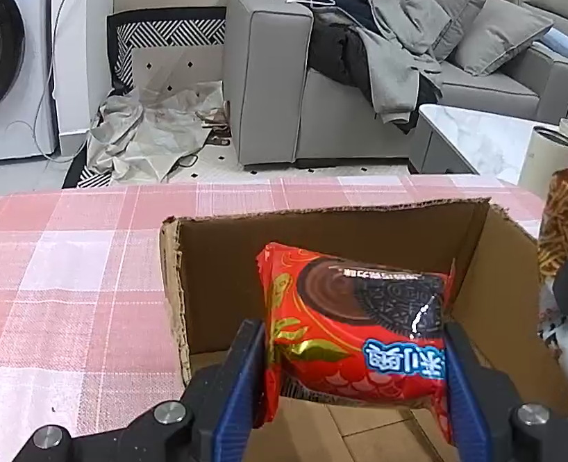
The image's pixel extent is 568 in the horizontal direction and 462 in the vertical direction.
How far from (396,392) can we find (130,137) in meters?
2.006

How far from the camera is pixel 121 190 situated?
490 mm

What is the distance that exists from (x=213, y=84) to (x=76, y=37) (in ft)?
3.119

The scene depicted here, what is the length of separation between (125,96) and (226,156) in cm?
67.7

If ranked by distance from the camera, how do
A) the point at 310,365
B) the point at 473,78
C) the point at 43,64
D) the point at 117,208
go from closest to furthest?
the point at 310,365 < the point at 117,208 < the point at 43,64 < the point at 473,78

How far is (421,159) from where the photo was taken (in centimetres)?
133.9

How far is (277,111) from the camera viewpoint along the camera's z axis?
5.434ft

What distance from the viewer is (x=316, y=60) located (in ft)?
5.086

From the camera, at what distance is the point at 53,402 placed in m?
0.259

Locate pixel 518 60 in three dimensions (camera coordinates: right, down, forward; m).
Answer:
(1.241, -0.939, 1.926)

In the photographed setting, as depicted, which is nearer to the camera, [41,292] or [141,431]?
[141,431]

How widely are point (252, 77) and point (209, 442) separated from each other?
1.588 metres

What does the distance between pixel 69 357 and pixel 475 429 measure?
30.8 centimetres

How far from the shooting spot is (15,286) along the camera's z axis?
13.50 inches

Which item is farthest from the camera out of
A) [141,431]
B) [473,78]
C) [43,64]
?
[473,78]

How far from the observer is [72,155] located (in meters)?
1.730

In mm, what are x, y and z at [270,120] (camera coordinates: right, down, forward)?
(-61, -441, 1680)

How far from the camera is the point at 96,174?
5.395 feet

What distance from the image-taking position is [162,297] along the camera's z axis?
1.178ft

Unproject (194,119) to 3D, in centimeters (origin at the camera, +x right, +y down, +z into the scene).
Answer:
(-47.2, -56.4, 210.7)

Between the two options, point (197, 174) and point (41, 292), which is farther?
point (197, 174)

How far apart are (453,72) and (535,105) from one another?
0.464 meters

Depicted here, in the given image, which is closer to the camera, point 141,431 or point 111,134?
point 141,431
